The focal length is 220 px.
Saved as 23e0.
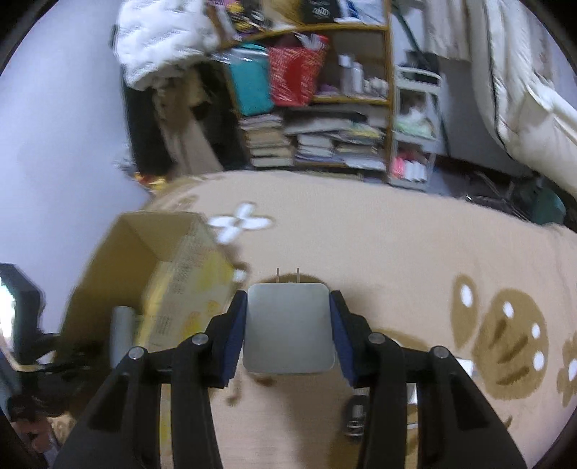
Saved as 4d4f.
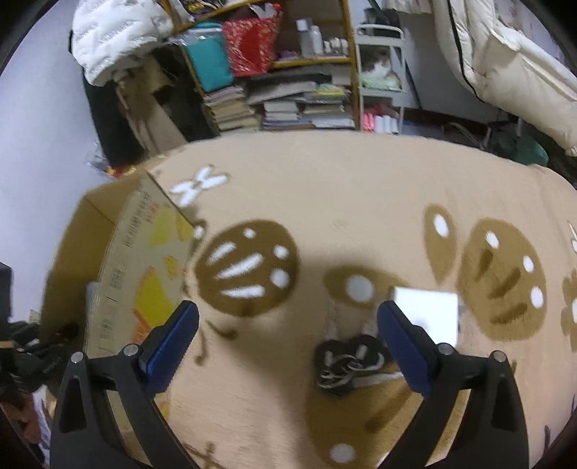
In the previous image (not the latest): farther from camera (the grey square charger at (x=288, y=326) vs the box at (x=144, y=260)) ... The box.
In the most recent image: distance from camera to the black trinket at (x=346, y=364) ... 151 millimeters.
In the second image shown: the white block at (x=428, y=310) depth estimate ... 151 millimeters.
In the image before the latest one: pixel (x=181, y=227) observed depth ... 218 millimeters.
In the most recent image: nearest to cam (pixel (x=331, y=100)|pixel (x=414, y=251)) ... Pixel (x=414, y=251).
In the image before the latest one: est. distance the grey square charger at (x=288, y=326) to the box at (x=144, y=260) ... 264 millimeters.
